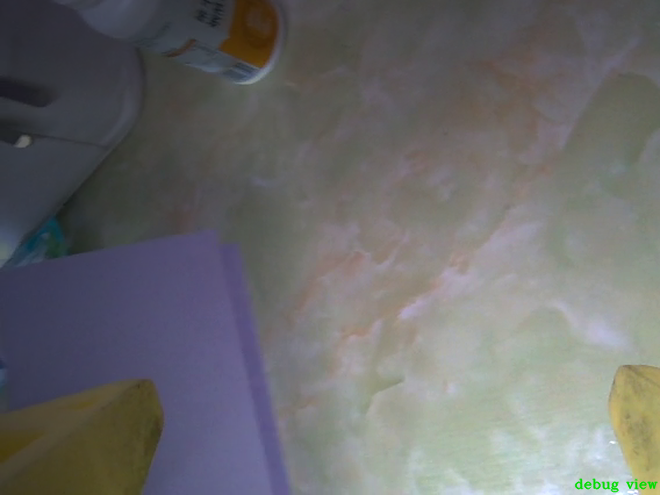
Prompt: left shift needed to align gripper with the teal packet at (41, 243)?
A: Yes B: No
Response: A

